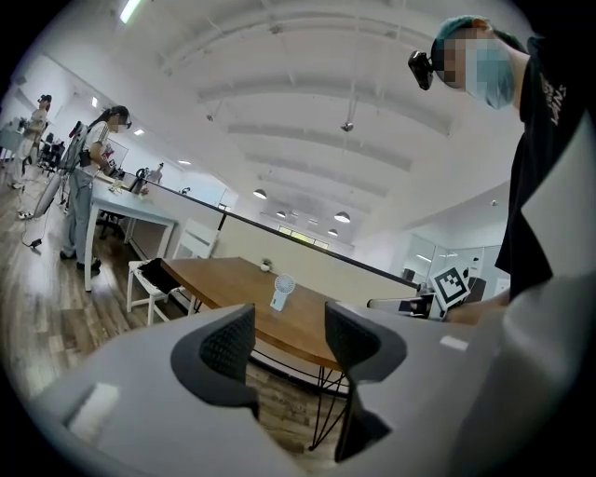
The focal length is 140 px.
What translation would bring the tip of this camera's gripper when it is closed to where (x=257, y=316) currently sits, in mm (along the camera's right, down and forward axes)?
(-122, 191, 274)

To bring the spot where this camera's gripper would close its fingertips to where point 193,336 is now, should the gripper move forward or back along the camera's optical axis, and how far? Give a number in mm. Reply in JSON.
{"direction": "back", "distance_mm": 56}

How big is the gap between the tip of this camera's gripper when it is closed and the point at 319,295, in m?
0.787

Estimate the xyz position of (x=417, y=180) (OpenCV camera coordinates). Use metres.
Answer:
(2.884, -1.312, 2.552)

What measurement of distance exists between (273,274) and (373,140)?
3.553 metres

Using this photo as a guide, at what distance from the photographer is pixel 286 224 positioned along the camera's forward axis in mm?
6871

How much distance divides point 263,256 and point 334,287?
0.535m

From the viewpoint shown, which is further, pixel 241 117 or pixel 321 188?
pixel 321 188

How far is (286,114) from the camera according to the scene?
273.3 cm

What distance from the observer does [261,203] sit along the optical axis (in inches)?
268.49

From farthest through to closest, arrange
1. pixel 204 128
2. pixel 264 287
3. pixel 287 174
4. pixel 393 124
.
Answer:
pixel 287 174
pixel 204 128
pixel 393 124
pixel 264 287

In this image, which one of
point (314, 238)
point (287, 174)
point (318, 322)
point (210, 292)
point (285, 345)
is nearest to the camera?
point (285, 345)

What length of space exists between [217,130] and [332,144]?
3485mm

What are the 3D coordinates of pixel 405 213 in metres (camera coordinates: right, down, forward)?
(2.735, -0.548, 2.930)

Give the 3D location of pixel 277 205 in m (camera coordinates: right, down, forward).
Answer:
(-0.894, -1.524, 6.862)

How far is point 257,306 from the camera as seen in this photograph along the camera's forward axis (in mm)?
445

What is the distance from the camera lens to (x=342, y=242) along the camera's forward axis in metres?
6.295

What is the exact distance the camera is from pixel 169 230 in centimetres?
110.7

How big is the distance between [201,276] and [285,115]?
3.834 m

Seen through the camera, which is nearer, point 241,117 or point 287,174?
point 241,117

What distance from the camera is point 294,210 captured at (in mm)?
6788

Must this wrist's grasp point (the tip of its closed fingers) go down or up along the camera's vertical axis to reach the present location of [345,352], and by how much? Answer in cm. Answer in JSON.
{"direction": "down", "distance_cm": 2.9}

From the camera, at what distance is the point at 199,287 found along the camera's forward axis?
392mm

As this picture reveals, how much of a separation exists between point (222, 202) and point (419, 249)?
25.204 ft

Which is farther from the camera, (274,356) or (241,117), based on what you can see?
(241,117)

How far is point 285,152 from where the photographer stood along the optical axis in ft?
13.280

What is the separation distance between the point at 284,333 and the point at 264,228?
30.19 inches
